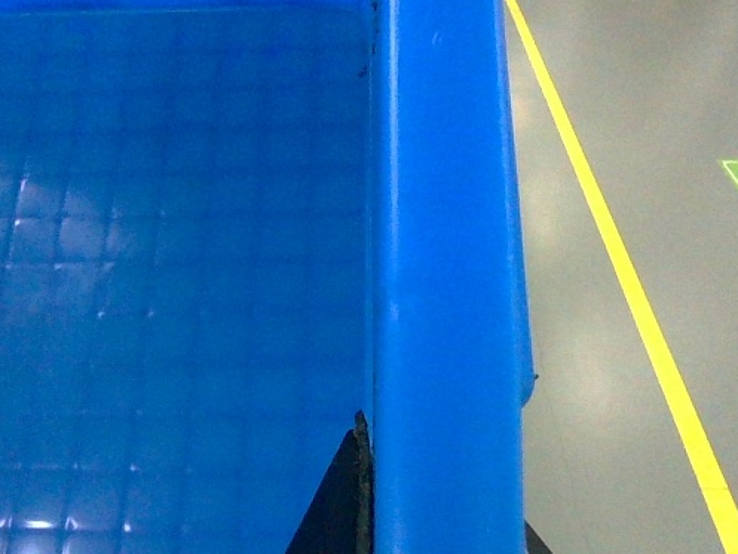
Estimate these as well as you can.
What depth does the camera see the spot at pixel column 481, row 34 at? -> The spot at pixel column 481, row 34 has a depth from the camera of 8 centimetres.
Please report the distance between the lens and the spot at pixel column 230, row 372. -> In camera coordinates, the spot at pixel column 230, row 372 has a depth of 22 centimetres.
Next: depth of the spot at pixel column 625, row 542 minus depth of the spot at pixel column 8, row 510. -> The distance from the camera to the spot at pixel column 625, row 542 exceeds that to the spot at pixel column 8, row 510 by 94 centimetres.
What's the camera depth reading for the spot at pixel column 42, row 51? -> From the viewpoint of this photo, the spot at pixel column 42, row 51 is 27 centimetres away.
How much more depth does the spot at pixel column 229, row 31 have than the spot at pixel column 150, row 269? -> The depth gap between the spot at pixel column 150, row 269 and the farther spot at pixel column 229, row 31 is 4 centimetres.
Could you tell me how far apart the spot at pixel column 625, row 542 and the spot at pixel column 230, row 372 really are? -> The direct distance between the spot at pixel column 625, row 542 and the spot at pixel column 230, row 372 works out to 118 centimetres.
